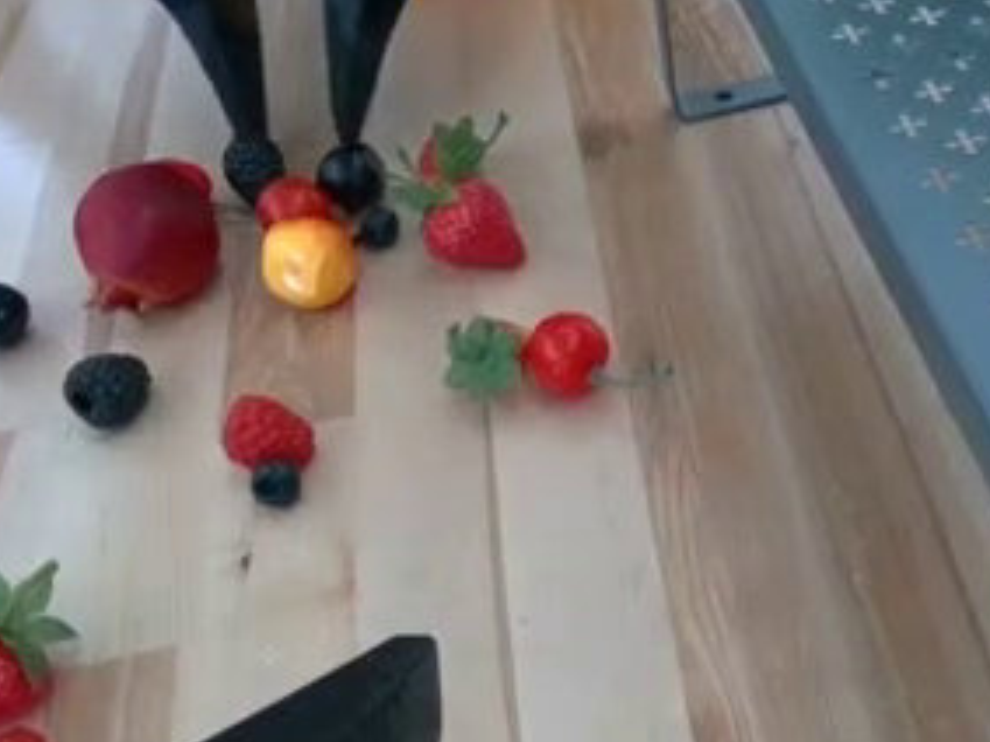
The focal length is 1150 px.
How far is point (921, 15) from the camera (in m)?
0.222
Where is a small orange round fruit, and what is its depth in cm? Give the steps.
Position in the image: (309, 264)
Endpoints: (264, 264), (355, 264)
Size in the image = 355 - 264 = 91 px
Physical size ≈ 3.0 cm
Depth = focal length × physical size / size in the image = 1150 × 3.0 / 91 = 37.9 cm
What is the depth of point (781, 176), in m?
0.409
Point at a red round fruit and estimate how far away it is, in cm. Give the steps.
Position in the image: (564, 348)
Endpoints: (544, 391), (586, 315)
Size in the image = √((586 - 544)² + (391 - 315)²) = 87 px
Physical size ≈ 2.7 cm
Depth = focal length × physical size / size in the image = 1150 × 2.7 / 87 = 35.7 cm
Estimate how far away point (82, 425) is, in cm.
37.7
